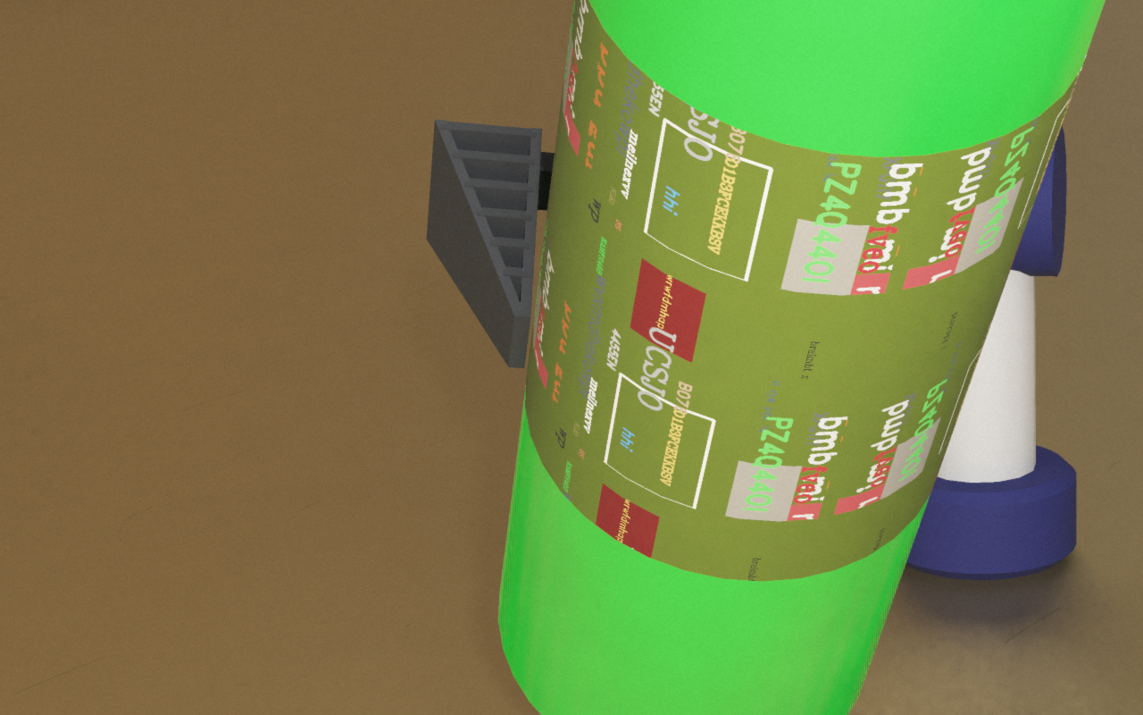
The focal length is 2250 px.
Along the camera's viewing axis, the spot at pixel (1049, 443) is 100.7 cm out.
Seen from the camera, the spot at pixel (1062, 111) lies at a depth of 37.6 cm.
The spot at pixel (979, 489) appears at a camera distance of 84.7 cm.
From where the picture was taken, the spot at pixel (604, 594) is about 45.8 cm away.
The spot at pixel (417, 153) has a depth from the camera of 182.9 cm.
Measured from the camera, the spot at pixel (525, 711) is 76.0 cm away.
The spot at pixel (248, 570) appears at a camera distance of 90.7 cm.
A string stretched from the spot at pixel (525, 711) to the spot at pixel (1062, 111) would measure 42.7 cm.
